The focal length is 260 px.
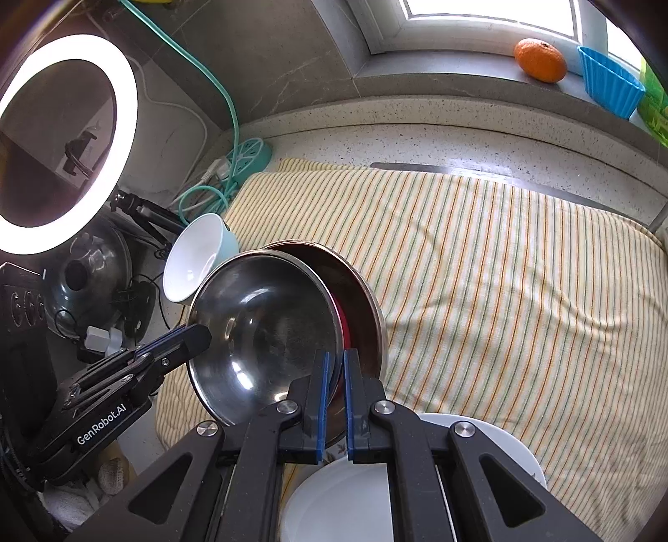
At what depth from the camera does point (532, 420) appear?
132 millimetres

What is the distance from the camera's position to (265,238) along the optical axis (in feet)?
0.973

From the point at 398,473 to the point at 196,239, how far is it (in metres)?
0.321

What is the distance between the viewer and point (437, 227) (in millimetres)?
218

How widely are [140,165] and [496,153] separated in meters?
0.603

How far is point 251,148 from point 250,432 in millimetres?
486

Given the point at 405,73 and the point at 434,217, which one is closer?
the point at 434,217

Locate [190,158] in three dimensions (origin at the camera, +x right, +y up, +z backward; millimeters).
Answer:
(-315, 287, -445)

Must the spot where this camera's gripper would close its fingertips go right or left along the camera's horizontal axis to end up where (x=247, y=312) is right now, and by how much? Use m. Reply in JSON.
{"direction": "left", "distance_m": 0.064}

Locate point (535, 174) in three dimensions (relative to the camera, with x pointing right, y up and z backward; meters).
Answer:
(0.248, 0.143, -0.223)

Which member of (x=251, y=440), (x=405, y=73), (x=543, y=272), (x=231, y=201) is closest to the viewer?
(x=251, y=440)

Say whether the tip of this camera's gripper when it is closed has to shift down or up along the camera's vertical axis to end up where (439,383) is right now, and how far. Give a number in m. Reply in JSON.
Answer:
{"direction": "down", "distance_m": 0.034}

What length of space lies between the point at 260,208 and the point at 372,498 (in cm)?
34.1

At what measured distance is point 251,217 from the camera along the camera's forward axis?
0.322 meters

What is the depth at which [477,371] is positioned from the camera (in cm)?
16.5

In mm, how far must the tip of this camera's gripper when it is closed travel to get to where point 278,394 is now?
64

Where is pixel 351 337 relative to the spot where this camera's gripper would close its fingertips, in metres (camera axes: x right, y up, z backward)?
(0.008, 0.010, -0.015)

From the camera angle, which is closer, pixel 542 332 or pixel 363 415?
pixel 363 415

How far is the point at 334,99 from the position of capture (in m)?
0.339

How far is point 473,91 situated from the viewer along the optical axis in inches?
9.10

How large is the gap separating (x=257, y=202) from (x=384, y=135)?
0.214 metres

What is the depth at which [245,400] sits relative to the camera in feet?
0.519

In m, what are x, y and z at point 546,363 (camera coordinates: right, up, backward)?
(0.160, -0.056, -0.141)

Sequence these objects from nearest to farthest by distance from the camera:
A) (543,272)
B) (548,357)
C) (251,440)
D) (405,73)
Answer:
(251,440), (548,357), (543,272), (405,73)

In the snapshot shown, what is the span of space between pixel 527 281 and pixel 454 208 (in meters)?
0.097

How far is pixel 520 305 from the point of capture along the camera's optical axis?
0.164 m

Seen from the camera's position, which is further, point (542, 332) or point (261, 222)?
point (261, 222)
